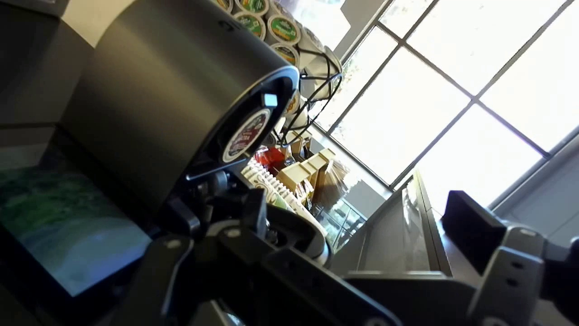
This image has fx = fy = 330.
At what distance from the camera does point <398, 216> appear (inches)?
46.2 inches.

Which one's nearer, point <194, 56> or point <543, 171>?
Point <194, 56>.

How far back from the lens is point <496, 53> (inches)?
113.6 inches.

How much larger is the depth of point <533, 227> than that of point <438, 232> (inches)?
79.1 inches.

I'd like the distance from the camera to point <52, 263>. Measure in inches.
5.6 inches.

